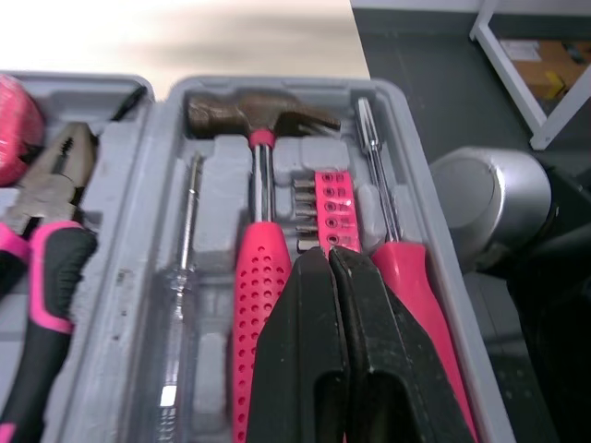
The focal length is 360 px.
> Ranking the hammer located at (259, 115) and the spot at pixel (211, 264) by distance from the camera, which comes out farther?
The hammer located at (259, 115)
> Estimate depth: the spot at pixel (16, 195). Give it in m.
Approximately 0.14 m
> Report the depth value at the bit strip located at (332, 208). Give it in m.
Approximately 0.15 m
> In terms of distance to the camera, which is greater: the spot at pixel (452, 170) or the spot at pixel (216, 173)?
The spot at pixel (452, 170)
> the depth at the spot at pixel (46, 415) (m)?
Approximately 0.10 m
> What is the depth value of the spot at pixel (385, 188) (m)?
Approximately 0.16 m
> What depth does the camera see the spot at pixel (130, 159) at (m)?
Approximately 0.15 m
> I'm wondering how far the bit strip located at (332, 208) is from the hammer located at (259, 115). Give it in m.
Approximately 0.06 m
